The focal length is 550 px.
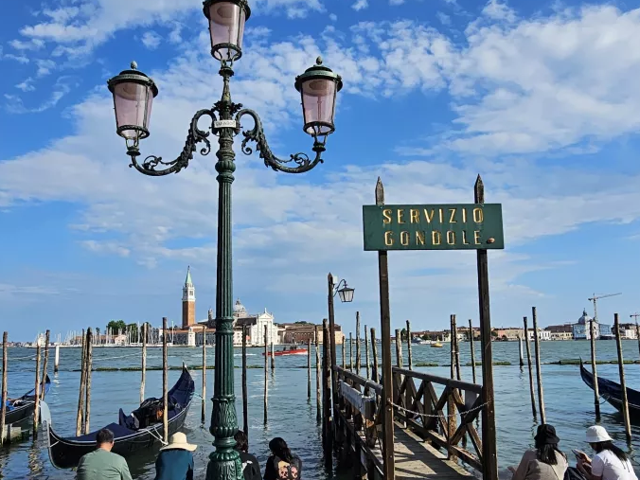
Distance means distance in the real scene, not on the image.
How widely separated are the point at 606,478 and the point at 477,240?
106 inches

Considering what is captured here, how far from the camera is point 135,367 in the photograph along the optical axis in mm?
62772

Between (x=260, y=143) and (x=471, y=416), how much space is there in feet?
13.3

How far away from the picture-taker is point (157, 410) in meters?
15.4

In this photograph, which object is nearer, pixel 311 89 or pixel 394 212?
pixel 311 89

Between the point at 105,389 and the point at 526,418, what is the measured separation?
95.9 feet

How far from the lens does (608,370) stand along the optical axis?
51.0 metres

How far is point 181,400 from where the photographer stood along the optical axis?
19636 millimetres

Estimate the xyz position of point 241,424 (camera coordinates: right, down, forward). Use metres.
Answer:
(-3.07, 7.23, 21.18)

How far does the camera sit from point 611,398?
2023 cm

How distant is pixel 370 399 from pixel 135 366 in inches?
2500

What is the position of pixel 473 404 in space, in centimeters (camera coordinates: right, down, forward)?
(176, 190, 640)

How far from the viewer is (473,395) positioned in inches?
257

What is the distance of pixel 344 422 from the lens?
12529 mm

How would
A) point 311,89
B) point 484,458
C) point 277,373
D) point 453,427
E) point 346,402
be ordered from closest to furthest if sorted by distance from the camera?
point 311,89 < point 484,458 < point 453,427 < point 346,402 < point 277,373

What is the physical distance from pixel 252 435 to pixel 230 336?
49.2 feet

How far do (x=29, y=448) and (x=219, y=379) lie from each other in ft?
45.4

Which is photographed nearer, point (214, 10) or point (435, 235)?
point (214, 10)

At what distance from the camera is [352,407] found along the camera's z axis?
37.0 feet

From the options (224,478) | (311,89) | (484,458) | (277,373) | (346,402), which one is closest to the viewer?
(224,478)

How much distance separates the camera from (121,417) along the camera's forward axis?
48.8ft

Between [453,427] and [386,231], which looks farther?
[453,427]

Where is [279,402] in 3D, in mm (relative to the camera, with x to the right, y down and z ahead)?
(-2092, 8403, 28076)
